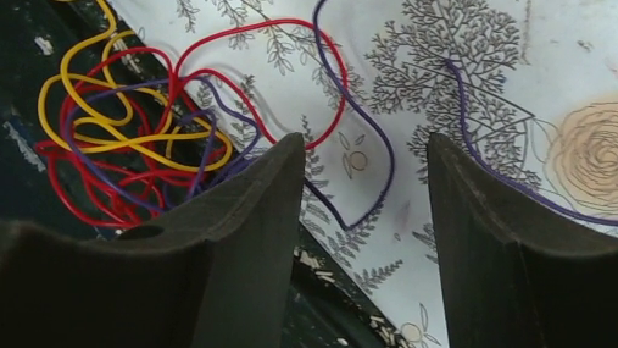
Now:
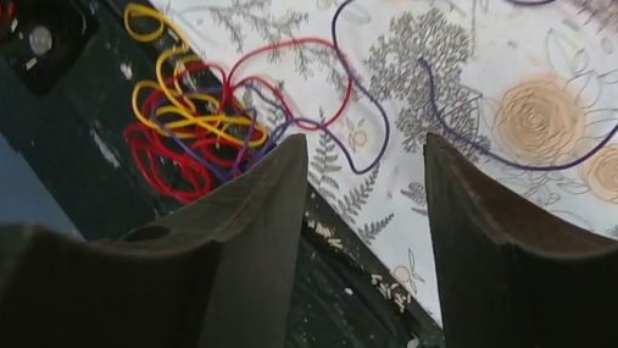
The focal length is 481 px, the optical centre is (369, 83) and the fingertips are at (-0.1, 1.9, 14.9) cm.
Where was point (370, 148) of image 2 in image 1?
[372, 174]
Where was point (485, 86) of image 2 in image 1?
[539, 102]
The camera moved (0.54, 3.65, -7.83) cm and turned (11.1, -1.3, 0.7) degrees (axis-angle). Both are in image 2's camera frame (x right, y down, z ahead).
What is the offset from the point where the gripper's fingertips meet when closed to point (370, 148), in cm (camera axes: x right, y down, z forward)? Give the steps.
Match in image 1: (372, 174)
Lens distortion: small
Corrected for the turn = (372, 174) rotated by (-11.1, 1.3, -0.7) degrees = (385, 275)
Shift in y = 275 - 148 = 127 px
Pixels from centre = 275 - 83 = 192 px
Depth = (focal length · move down - pixels from centre · move ahead) / shift = (481 · 3.65 - 192 · (-7.83)) / 127 = (1755.65 - (-1503.36)) / 127 = 3259.01 / 127 = 25.7 cm
Right of the camera = (x - centre x) · depth / focal length = (370 - 369) · 25.7 / 481 = 0.1 cm
Down from the camera = (y - centre y) · depth / focal length = (148 - 83) · 25.7 / 481 = 3.5 cm
Offset = (right, down, depth) - fingertips = (0.1, 3.5, 25.7) - (-0.1, 1.9, 14.9) = (0.2, 1.6, 10.8) cm
Between the fingers? no
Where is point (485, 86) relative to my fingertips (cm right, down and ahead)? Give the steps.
Match in image 1: (539, 102)
Lens distortion: small
Corrected for the turn = (539, 102) rotated by (-11.1, 1.3, -0.7) degrees = (557, 196)
Shift in y = 196 - 86 = 110 px
Pixels from centre = 196 - 83 = 113 px
Depth = (focal length · move down - pixels from centre · move ahead) / shift = (481 · 3.65 - 113 · (-7.83)) / 110 = (1755.65 - (-884.79)) / 110 = 2640.44 / 110 = 24.0 cm
Right of the camera = (x - centre x) · depth / focal length = (485 - 369) · 24.0 / 481 = 5.8 cm
Down from the camera = (y - centre y) · depth / focal length = (86 - 83) · 24.0 / 481 = 0.1 cm
Offset = (right, down, depth) - fingertips = (5.8, 0.1, 24.0) - (-0.1, 1.9, 14.9) = (5.9, -1.8, 9.1) cm
Between the fingers? no
